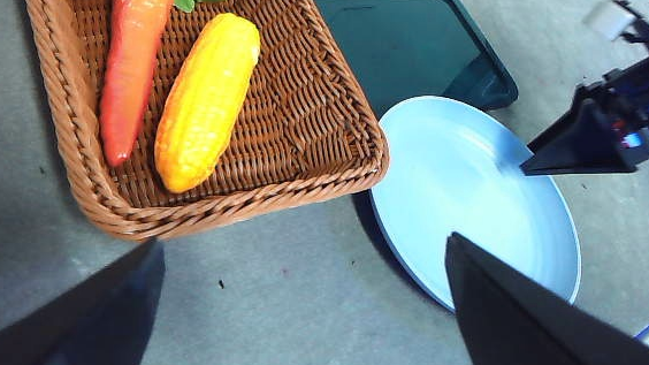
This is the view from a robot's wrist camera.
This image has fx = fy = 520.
Does the corn at [206, 101] measure wider than 2cm across? Return a boolean.

true

I need to know which is nearer the camera, the orange carrot at [136, 60] or the flat black tray at [402, 43].

orange carrot

Which is closer to the camera if you compare the corn at [206, 101] and the wicker basket at [233, 203]?

wicker basket

How far apart, point to point, are the orange carrot at [136, 60] and the corn at [206, 101]? Give it in cm.

5.4

